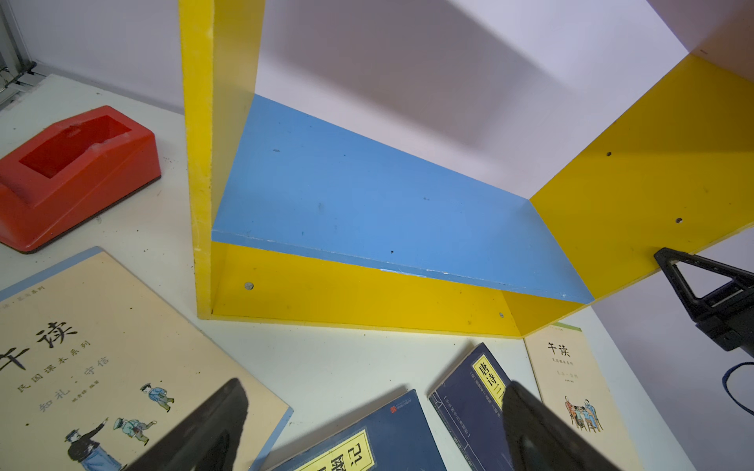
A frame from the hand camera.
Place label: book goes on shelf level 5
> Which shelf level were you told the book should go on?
Shelf level 5.
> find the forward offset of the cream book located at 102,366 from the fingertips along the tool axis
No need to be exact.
4 in
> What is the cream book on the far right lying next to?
It is lying next to a dark blue book with a yellow title label.
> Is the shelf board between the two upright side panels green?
No, the shelf board between the side panels is blue.
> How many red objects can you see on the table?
There is one red object on the table.
